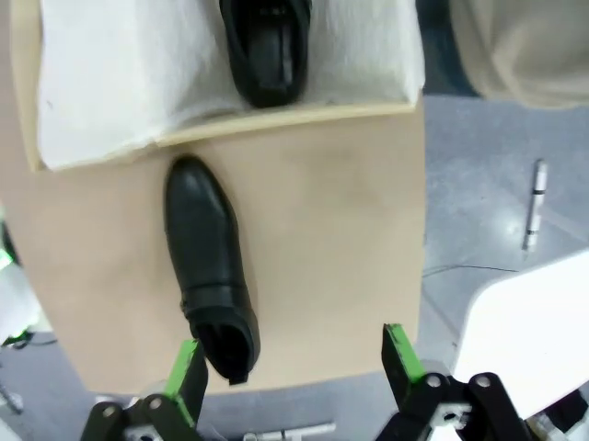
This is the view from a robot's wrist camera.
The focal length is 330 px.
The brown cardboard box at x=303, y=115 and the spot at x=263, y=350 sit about 14.0 inches from each other.
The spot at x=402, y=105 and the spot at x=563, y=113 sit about 67.3 inches from each other.
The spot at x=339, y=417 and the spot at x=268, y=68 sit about 80.5 inches from each other.
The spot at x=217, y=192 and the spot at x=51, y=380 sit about 85.9 inches from each other.
